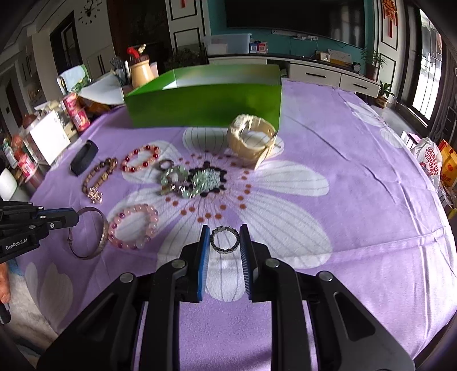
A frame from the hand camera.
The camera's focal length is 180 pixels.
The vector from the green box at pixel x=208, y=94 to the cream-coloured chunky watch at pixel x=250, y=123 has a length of 3 inches.
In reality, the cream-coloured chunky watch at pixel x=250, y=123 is 2 inches wide.
